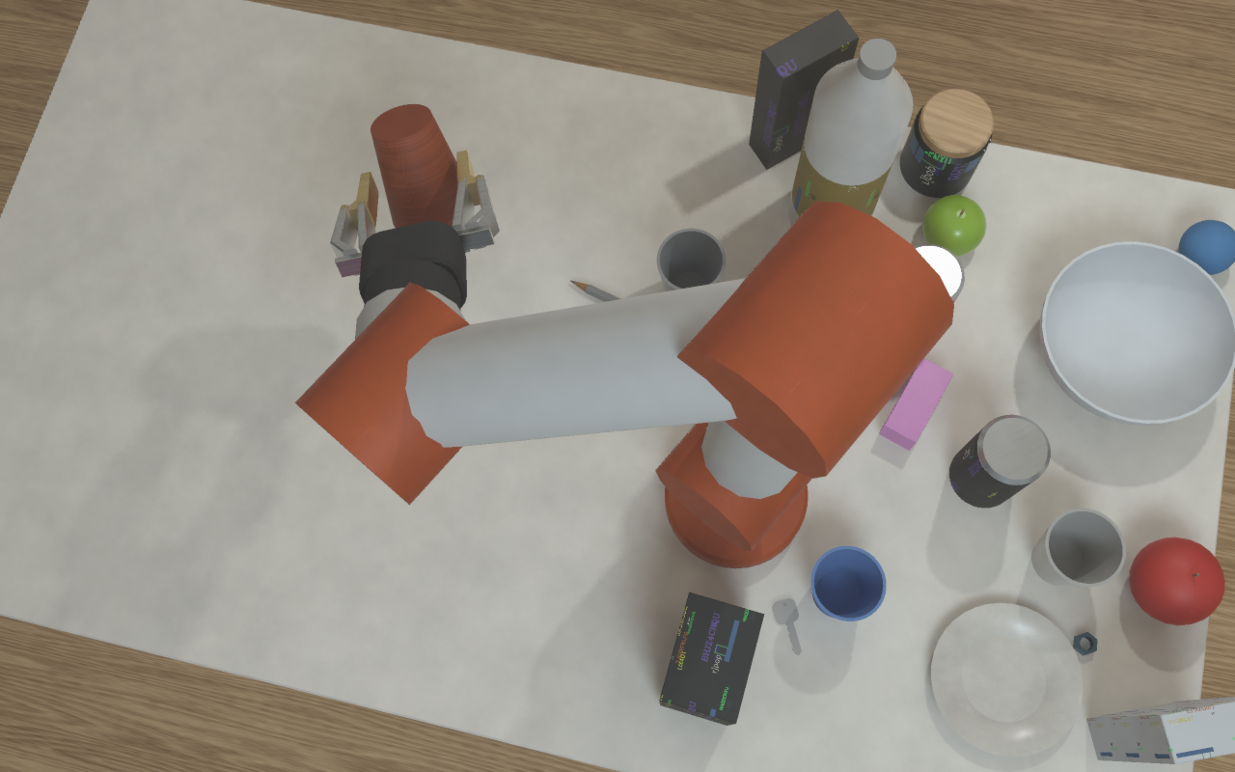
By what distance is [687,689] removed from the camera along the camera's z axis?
1002 millimetres

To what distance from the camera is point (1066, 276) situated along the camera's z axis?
120.3 centimetres

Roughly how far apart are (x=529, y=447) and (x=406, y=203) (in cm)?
30.5

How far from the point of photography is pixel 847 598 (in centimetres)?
117.3

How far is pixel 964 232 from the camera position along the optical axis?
48.11 inches

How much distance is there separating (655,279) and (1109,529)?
20.14 inches

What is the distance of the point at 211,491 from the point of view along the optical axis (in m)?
1.232

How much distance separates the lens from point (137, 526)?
4.018 feet

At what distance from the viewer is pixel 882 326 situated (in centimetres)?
63.8

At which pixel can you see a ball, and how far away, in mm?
(1209, 245), 1209 mm

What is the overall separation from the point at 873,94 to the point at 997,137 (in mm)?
1336

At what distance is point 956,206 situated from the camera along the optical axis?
1.227 m

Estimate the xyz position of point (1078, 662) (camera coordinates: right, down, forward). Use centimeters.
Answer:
(43.7, 26.2, 113.7)

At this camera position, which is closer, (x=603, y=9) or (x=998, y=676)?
(x=998, y=676)

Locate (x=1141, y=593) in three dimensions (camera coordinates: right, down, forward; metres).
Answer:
(0.491, 0.194, 1.120)

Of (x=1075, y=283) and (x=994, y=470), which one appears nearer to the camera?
(x=994, y=470)

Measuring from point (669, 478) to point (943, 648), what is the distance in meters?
0.343
